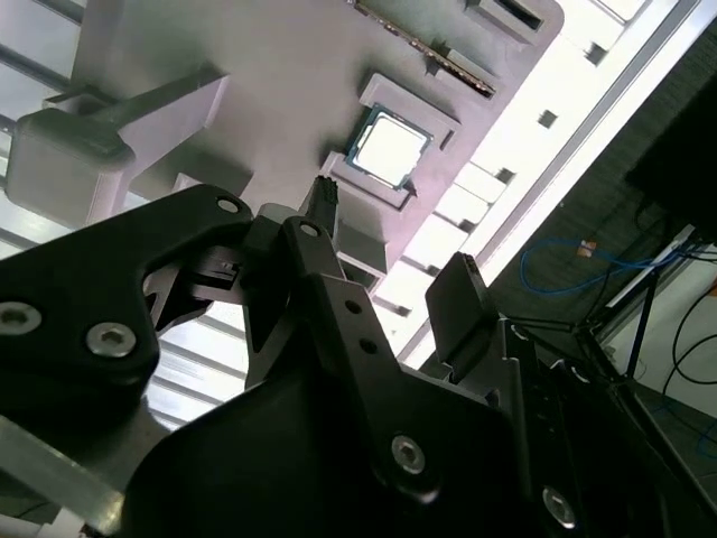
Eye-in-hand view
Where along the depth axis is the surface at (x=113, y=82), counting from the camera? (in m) Around 0.245 m
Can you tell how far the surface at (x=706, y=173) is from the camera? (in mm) Around 1010 mm
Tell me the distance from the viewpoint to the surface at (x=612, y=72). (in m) Around 0.246 m
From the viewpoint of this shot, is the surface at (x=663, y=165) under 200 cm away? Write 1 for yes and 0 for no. 1
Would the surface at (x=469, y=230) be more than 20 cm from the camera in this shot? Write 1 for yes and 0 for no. 1
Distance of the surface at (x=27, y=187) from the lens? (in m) Around 0.127 m
